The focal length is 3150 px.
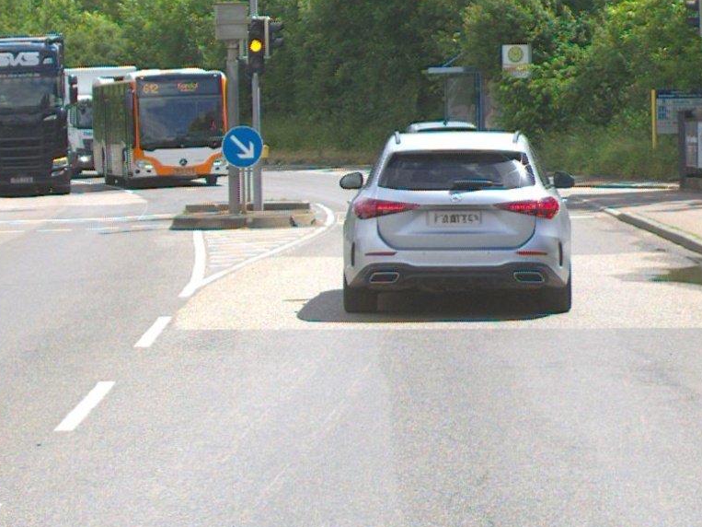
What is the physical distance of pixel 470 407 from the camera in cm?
1748

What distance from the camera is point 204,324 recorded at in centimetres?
2430

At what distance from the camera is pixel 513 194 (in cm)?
2376

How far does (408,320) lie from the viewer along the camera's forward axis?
24.6m

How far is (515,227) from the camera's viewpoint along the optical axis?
23.8m

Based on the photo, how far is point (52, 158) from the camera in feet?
255

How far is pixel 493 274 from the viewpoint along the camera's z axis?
23.6 metres

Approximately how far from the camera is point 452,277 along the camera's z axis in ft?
77.6
